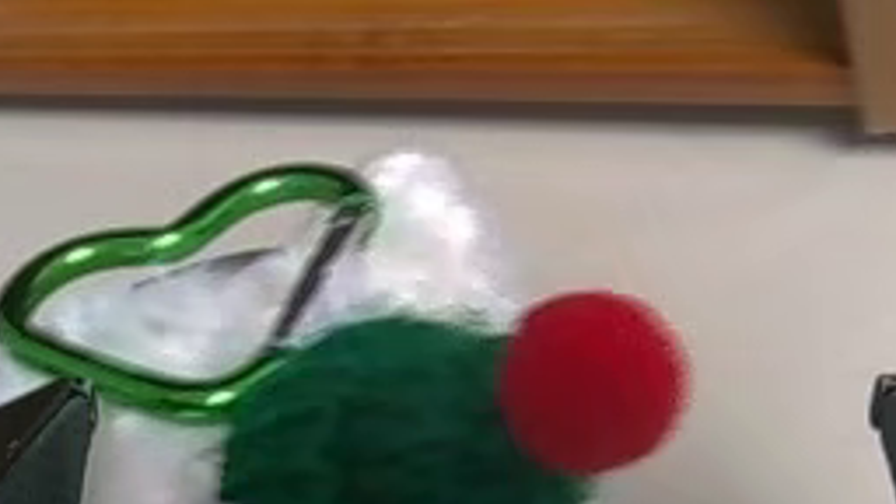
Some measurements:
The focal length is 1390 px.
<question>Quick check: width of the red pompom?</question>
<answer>15mm.</answer>
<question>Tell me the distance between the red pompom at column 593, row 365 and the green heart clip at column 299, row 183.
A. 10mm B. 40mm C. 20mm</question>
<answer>B</answer>
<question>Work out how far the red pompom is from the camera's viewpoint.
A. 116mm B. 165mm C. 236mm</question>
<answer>A</answer>
